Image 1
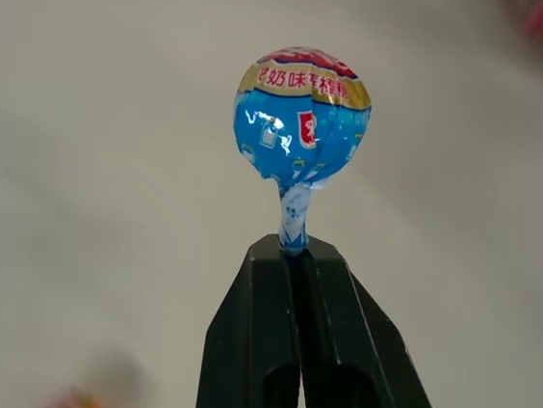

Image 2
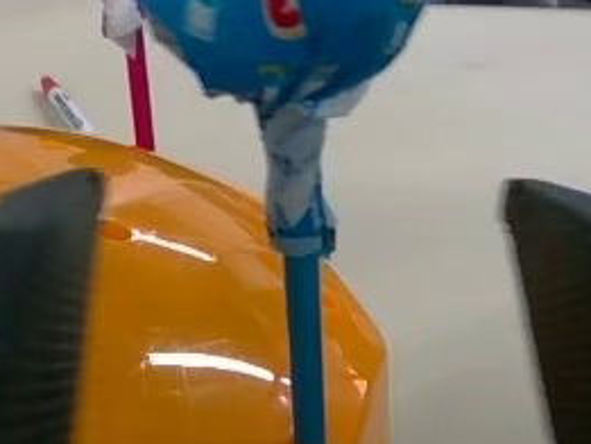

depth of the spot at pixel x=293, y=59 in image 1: 0.088 m
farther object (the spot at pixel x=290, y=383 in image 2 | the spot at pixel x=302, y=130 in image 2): The spot at pixel x=290, y=383 in image 2
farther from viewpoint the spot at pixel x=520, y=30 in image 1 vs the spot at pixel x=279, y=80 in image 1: The spot at pixel x=520, y=30 in image 1
